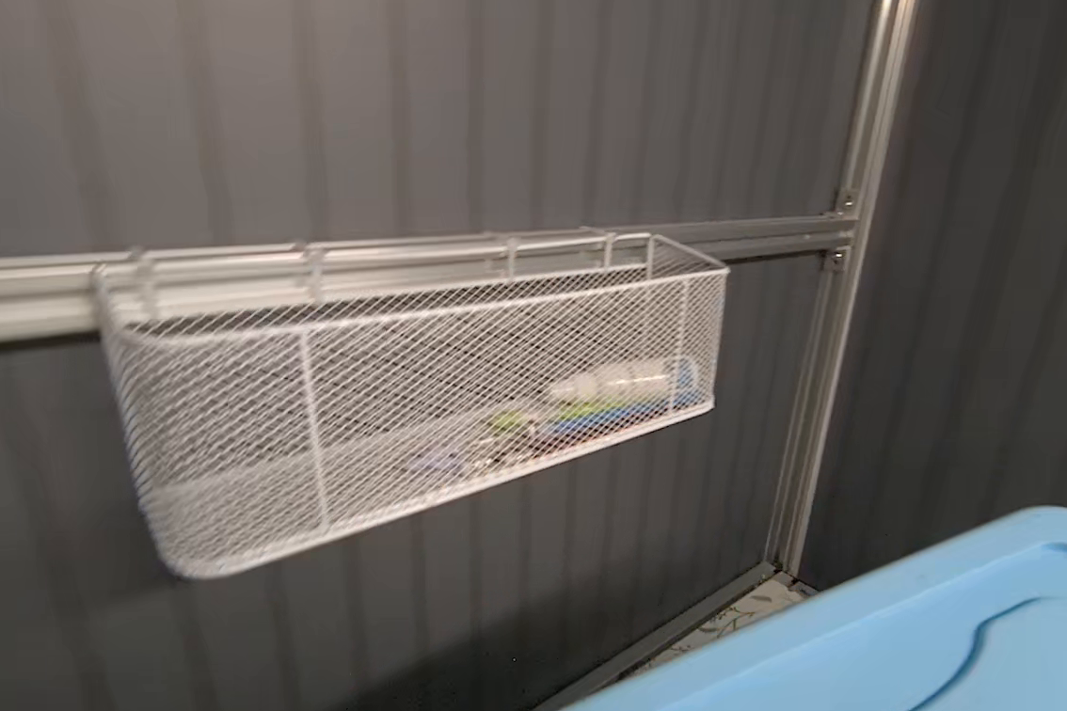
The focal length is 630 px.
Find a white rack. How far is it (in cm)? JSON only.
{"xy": [386, 382], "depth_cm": 32.0}
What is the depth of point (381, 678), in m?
0.55
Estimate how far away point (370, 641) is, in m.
0.53
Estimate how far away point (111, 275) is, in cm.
31.5
